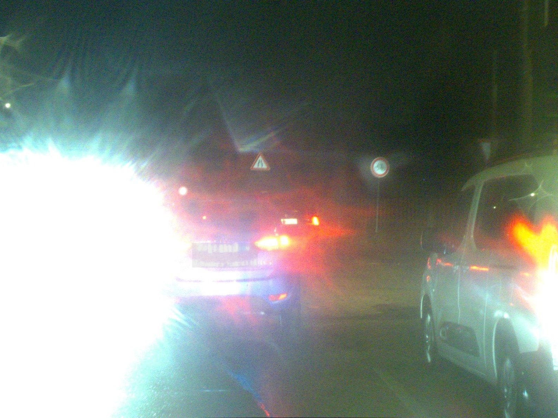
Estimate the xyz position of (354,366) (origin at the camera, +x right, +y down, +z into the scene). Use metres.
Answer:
(0.78, 1.61, 12.34)

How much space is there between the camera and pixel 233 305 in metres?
12.5

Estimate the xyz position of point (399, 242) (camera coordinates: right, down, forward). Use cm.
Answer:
(365, 102, 3625)

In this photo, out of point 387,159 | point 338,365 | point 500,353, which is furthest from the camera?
point 387,159

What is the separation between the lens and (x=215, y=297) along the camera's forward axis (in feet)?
41.0

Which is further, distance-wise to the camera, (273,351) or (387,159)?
(387,159)

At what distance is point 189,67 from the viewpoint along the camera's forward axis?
41974 mm

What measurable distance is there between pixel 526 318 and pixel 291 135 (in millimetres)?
42916

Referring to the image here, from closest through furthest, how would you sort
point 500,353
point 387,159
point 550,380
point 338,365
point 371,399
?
point 550,380
point 500,353
point 371,399
point 338,365
point 387,159

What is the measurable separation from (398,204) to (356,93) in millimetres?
3566

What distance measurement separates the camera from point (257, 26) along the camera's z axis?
120ft

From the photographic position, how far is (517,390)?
7315 millimetres

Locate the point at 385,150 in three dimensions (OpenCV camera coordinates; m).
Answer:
(3.21, -1.76, 36.04)

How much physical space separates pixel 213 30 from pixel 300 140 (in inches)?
422

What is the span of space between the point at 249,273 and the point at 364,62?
24.1 metres

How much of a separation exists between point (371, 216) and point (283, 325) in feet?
78.0

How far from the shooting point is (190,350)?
1246 cm

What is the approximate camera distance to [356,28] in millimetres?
35703

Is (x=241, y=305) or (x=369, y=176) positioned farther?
(x=369, y=176)

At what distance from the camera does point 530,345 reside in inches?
251

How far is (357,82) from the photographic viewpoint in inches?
1413

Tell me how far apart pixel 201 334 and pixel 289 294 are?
101cm
